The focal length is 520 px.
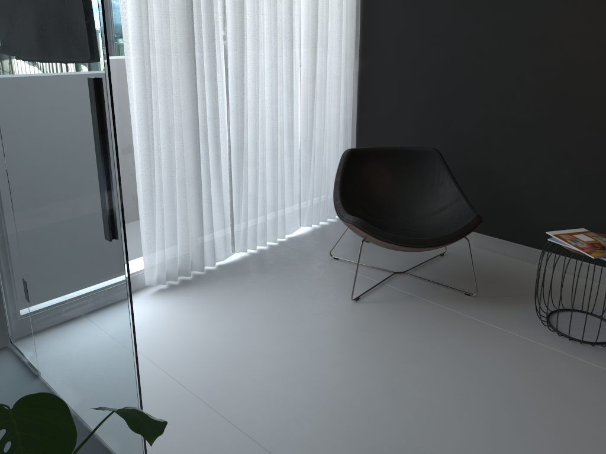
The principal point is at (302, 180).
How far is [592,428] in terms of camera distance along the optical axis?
1.90 metres

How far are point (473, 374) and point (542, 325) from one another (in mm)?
595

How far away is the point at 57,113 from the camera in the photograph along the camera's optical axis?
1.21 m

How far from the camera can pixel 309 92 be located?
3.47m

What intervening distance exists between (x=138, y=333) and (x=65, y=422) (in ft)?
5.10

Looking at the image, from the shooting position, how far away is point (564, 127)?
9.69 ft

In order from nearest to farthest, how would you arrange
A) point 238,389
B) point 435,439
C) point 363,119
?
point 435,439, point 238,389, point 363,119

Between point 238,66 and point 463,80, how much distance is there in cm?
142

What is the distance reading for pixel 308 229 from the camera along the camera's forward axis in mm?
3768

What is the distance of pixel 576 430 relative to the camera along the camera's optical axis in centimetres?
189

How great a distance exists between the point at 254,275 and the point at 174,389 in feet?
3.40

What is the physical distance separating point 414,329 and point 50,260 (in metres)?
1.78

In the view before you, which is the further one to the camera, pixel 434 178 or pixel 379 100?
pixel 379 100

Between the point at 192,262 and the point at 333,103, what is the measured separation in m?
1.49

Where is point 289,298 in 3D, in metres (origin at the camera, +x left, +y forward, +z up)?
(0.07, 2.81, -0.63)

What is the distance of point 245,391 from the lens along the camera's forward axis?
2087mm

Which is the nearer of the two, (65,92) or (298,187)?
(65,92)

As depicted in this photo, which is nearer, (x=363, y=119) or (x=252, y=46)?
(x=252, y=46)

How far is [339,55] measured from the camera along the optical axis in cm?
360

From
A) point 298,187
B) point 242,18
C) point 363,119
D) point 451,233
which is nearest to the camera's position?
point 451,233

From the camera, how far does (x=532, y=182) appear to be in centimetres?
314

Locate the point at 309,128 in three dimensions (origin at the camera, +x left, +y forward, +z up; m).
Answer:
(-0.05, 3.53, 0.35)

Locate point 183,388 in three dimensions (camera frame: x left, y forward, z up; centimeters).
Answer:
(48, 210, -84)
